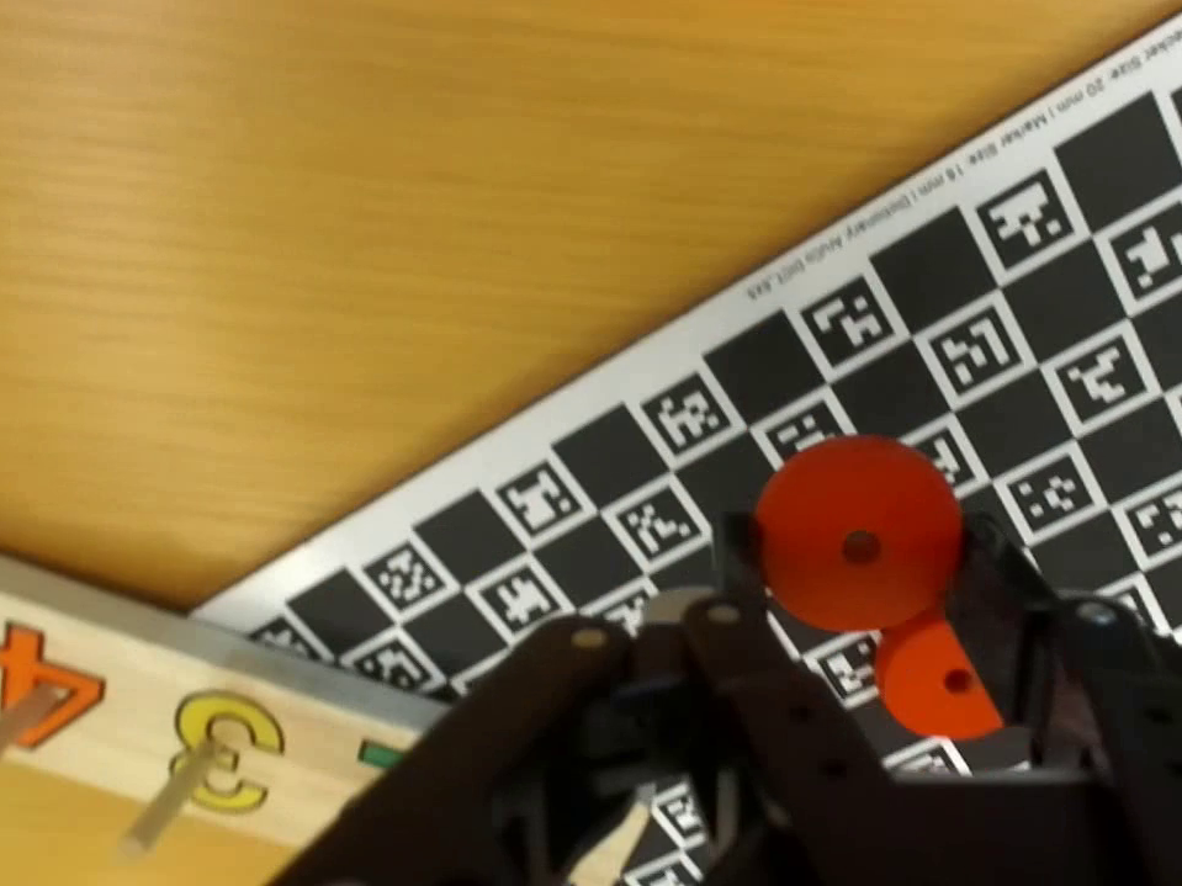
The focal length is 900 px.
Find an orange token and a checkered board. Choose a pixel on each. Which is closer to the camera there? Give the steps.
Orange token: at (855, 512), depth ≈ 15.8 cm
Checkered board: at (1140, 311), depth ≈ 18.7 cm
Comparison: 15.8 < 18.7
Answer: orange token
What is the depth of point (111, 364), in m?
0.198
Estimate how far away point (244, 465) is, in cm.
20.9
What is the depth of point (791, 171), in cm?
18.2
